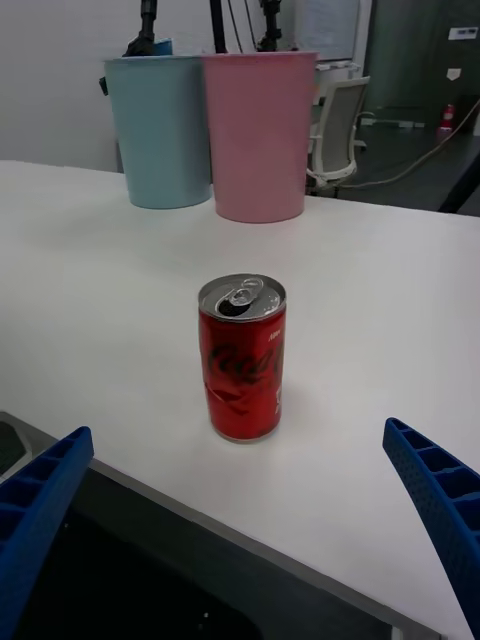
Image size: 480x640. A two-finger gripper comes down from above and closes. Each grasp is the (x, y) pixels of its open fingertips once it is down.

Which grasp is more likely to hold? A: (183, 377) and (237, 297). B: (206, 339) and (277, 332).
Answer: A

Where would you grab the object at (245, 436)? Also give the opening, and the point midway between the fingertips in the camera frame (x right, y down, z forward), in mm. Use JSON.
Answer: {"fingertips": [[183, 337], [301, 334]], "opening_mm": 74, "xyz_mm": [4, 8, 246]}

